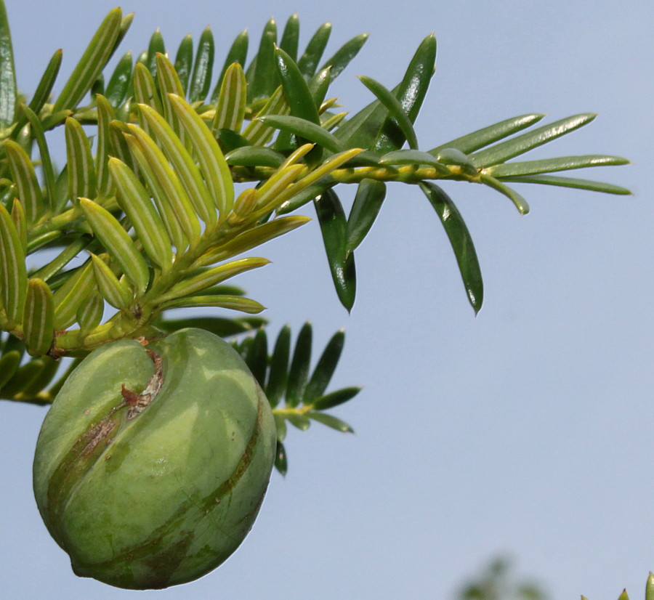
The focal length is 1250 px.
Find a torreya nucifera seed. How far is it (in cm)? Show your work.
Pixel: (154, 460)
Endpoints: (93, 575), (219, 338)
Apparent span = √((219 - 93)² + (575 - 338)²) = 268 px
Actual span ≈ 2.7 cm
Depth = focal length · actual span / apparent span = 1250 · 2.7 / 268 = 12.6 cm
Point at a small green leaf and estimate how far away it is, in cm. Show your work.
Pixel: (552, 165)
Endpoints: (482, 171), (625, 158)
Apparent span = √((625 - 482)² + (171 - 158)²) = 144 px
Actual span ≈ 1.7 cm
Depth = focal length · actual span / apparent span = 1250 · 1.7 / 144 = 14.8 cm
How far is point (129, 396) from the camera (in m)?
0.127
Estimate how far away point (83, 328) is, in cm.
13.8
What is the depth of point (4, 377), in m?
0.171
